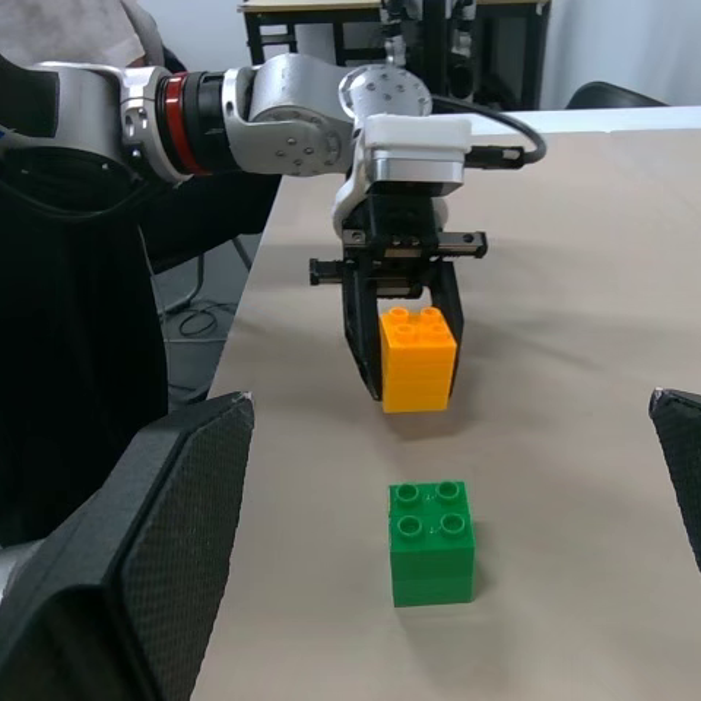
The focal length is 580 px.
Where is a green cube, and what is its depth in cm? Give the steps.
Location: (430, 514)
Opposite edges: (390, 545), (473, 540)
Size in pixels = √((473 − 390)² + (545 − 540)²) = 83 px
Real size ≈ 2.8 cm
Depth = focal length × real size / size in pixels = 580 × 2.8 / 83 = 19.6 cm
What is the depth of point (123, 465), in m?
0.070
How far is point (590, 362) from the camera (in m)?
0.336
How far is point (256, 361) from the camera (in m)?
0.347
